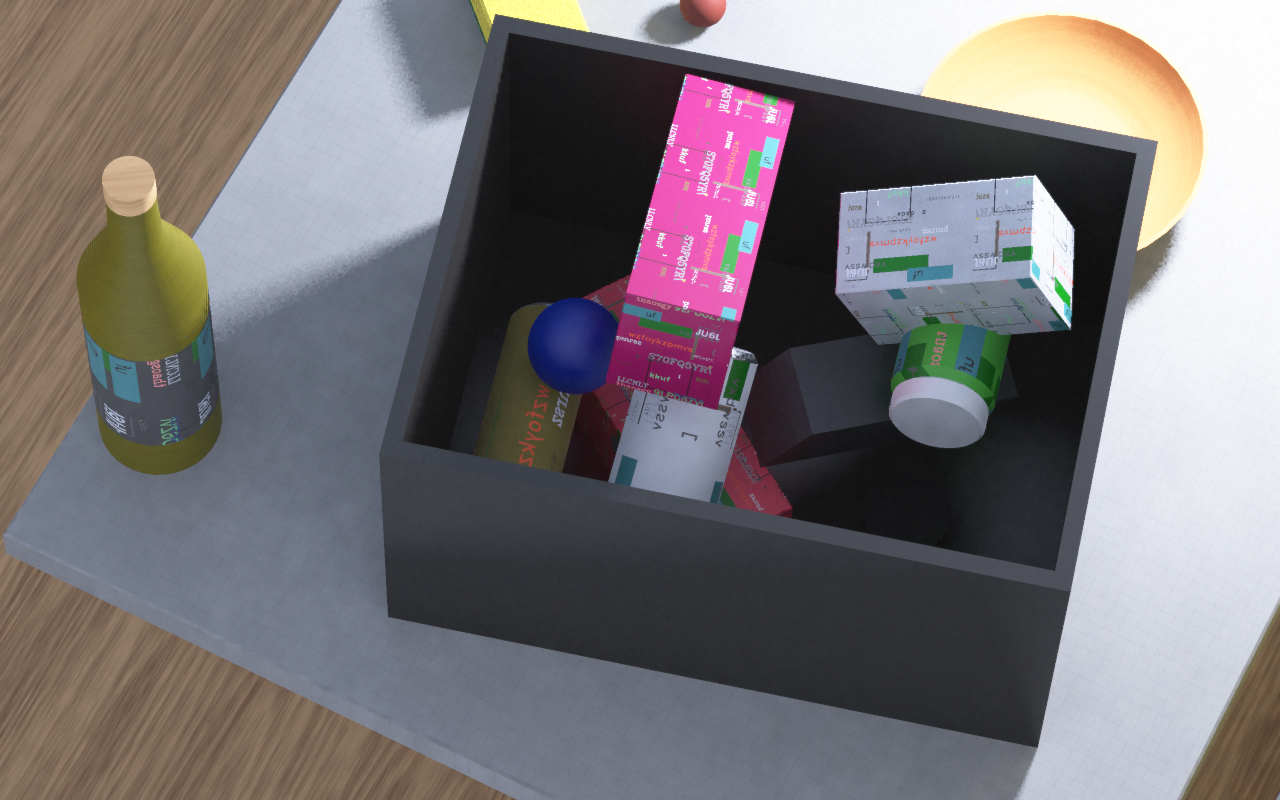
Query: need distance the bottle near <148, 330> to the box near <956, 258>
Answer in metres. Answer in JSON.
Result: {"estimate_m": 0.47}
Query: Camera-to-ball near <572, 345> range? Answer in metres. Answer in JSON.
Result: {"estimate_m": 3.16}
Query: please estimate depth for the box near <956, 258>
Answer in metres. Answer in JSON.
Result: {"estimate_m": 3.11}
